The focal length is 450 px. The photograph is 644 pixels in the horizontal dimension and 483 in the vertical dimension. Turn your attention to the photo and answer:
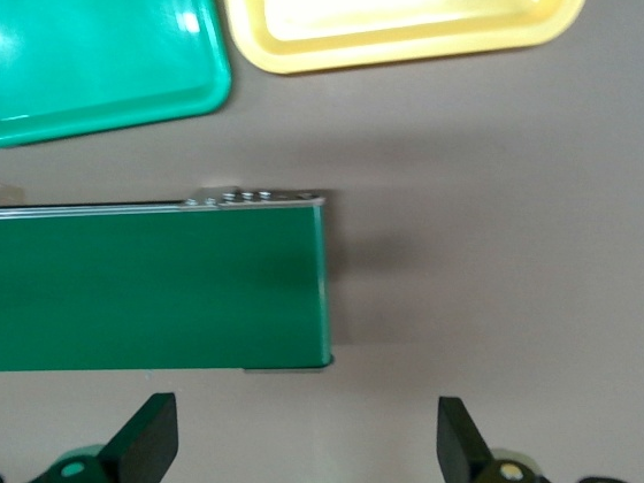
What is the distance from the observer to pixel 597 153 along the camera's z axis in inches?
15.08

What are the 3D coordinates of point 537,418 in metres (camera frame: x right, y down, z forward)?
(0.244, 0.200, 0.488)

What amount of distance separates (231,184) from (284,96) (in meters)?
0.095

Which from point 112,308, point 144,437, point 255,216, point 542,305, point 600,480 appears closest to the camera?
point 600,480

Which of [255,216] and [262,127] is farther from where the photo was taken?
[262,127]

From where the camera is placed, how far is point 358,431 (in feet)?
1.687

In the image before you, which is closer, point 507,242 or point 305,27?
point 305,27

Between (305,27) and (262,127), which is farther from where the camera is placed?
(262,127)

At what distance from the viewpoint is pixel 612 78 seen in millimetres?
361

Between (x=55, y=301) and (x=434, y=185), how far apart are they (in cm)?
35.1

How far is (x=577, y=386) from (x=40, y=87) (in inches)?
23.93

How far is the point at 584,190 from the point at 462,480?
36.3cm

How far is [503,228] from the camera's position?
41.4cm

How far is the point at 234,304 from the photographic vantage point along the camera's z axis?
385 millimetres

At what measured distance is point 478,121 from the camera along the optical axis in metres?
0.382

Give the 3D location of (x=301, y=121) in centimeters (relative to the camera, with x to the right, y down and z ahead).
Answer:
(-1.7, -10.6, 39.4)

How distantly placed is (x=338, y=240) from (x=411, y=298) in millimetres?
95

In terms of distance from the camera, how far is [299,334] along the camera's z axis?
1.285 feet

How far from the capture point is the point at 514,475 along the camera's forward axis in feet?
0.326

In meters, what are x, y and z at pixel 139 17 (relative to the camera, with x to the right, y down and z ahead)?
(-0.150, -0.185, 0.372)

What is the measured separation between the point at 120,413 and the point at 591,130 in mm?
582

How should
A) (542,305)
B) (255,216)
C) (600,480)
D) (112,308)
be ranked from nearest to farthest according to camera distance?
(600,480) → (255,216) → (112,308) → (542,305)

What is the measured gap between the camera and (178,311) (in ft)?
1.279
